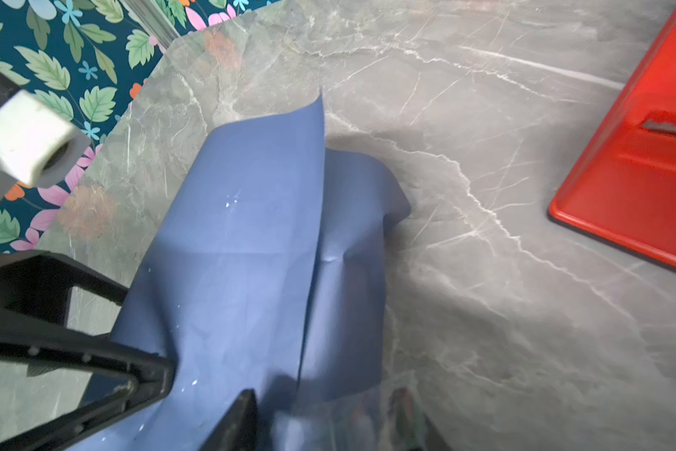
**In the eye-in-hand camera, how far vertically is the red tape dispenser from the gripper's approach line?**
2.1 in up

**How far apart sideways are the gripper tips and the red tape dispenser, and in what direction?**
5.0 in right

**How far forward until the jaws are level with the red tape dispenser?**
1.8 in

